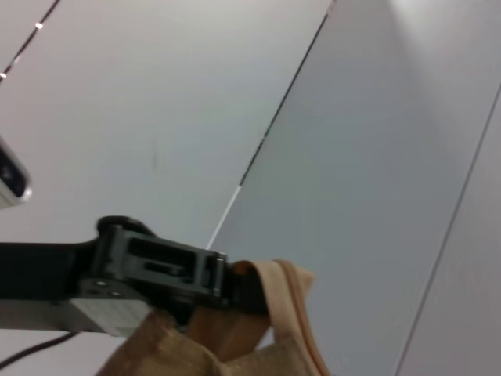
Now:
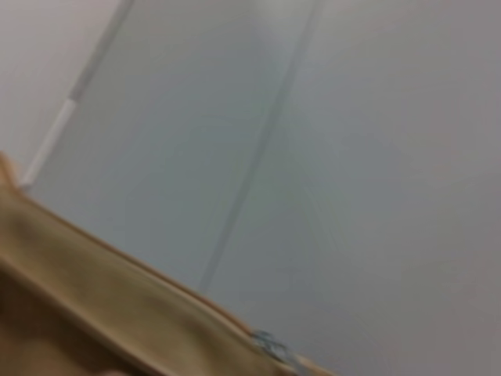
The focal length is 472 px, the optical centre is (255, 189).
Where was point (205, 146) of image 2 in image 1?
[373, 236]
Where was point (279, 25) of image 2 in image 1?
[455, 106]
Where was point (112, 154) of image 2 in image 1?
[274, 240]
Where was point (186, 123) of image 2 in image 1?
[351, 210]
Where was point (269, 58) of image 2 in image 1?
[444, 141]
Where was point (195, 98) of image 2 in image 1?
[360, 184]
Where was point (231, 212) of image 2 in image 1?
[407, 313]
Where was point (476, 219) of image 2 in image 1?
out of view
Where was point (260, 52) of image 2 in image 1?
[432, 135]
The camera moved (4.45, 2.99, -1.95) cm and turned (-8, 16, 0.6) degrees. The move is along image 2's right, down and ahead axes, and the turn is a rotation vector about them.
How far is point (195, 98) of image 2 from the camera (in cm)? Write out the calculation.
Match in image 1: (360, 184)
Lens distortion: small
Without the rotation = (360, 184) rotated by (8, -16, -0.6) degrees = (226, 118)
Parallax in x = 226 - 195 = 31 px
Pixels from centre = 226 - 255 = -29 px
Depth = (focal length × move right - pixels from centre × move ahead) / parallax = (472 × 4.45 - (-29) × (-1.95)) / 31 = (2100.4 - 56.55) / 31 = 2043.85 / 31 = 65.9 cm
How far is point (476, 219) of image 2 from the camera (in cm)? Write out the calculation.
Match in image 1: out of view, so can't triangulate
Depth ≈ 49.3 cm
